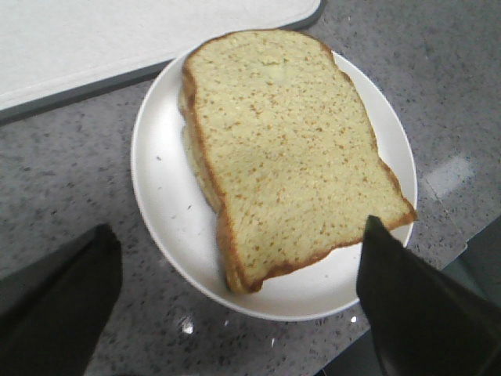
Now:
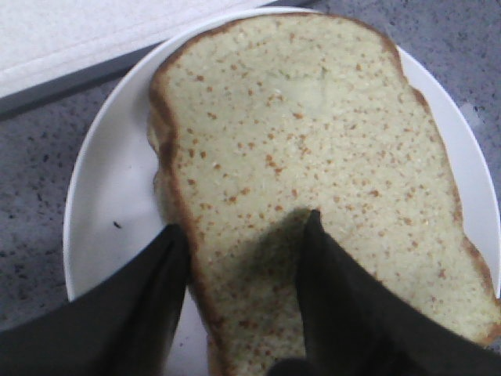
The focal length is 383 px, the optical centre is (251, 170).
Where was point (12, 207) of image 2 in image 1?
[93, 146]
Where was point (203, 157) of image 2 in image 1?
[212, 104]
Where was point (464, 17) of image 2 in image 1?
[398, 43]
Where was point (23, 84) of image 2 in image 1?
[103, 72]
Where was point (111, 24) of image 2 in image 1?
[156, 40]
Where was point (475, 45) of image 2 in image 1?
[407, 61]
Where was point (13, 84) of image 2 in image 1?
[97, 72]
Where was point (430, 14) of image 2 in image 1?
[372, 40]
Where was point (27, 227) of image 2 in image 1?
[102, 159]
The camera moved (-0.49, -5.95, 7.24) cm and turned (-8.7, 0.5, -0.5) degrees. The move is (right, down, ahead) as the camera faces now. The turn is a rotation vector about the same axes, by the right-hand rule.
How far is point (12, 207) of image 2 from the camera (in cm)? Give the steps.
In image 1: (93, 146)
Lens distortion: small
With the camera's turn undone = (93, 146) rotated by (8.7, -0.5, 0.5) degrees = (86, 85)
Disparity in y = 85 - 207 = -122 px
Pixels from centre = 85 - 170 = -85 px
Depth = (focal length · move down - pixels from centre · move ahead) / disparity = (383 · (-5.95) - (-85) · 7.24) / (-122) = (-2278.85 - (-615.4)) / (-122) = -1663.45 / (-122) = 13.6 cm
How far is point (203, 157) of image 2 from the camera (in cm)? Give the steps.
In image 1: (212, 104)
Lens distortion: small
With the camera's turn undone = (212, 104) rotated by (8.7, -0.5, 0.5) degrees = (208, 42)
Disparity in y = 42 - 157 = -115 px
Pixels from centre = 42 - 170 = -128 px
Depth = (focal length · move down - pixels from centre · move ahead) / disparity = (383 · (-5.95) - (-128) · 7.24) / (-115) = (-2278.85 - (-926.72)) / (-115) = -1352.13 / (-115) = 11.8 cm
